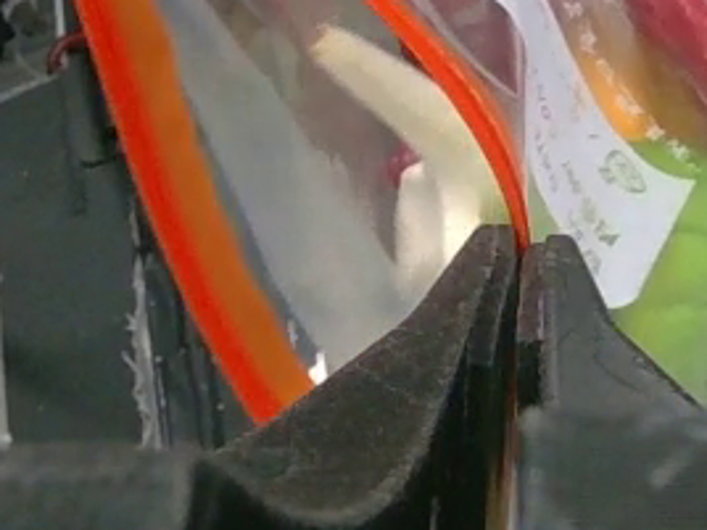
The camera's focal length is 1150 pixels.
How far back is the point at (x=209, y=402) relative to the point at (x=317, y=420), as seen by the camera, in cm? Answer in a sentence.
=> The gap is 32.6 cm.
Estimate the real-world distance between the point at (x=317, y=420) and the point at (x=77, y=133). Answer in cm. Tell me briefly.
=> Looks like 40.2 cm.
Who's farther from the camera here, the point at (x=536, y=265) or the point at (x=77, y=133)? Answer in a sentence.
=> The point at (x=77, y=133) is deeper.
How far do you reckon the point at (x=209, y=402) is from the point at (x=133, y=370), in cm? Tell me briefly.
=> Best guess: 3.1 cm.
